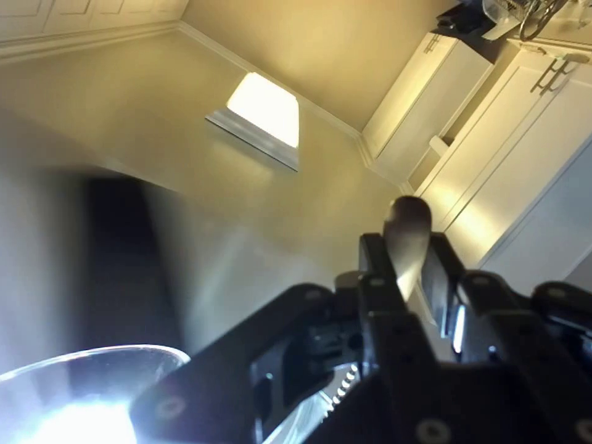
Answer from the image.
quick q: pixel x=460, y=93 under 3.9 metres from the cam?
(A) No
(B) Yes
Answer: (B) Yes
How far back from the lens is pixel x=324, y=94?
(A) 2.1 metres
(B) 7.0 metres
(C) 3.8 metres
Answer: (C) 3.8 metres
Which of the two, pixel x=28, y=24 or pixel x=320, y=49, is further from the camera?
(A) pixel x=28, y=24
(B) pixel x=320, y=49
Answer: (B) pixel x=320, y=49
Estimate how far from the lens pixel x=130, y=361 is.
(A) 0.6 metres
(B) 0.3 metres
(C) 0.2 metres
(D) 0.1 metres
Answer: (B) 0.3 metres
